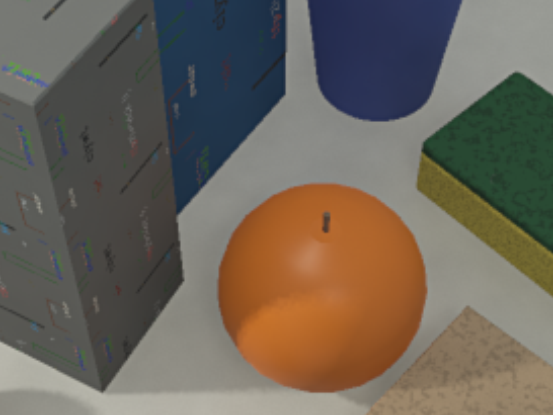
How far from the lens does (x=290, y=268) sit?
418 mm

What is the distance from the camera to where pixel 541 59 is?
58.4 centimetres

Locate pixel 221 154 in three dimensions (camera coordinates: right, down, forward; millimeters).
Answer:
(-25, -25, 533)

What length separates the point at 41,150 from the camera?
1.141 ft

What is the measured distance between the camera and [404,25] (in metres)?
0.49

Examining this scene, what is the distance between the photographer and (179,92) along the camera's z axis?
467 millimetres

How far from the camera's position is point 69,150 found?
36.1 centimetres

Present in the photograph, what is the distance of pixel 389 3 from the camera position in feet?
1.58

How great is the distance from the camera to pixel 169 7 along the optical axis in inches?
16.85

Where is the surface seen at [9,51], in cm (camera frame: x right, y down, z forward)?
(-8.0, -4.7, 34.3)

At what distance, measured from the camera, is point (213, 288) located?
1.639 feet
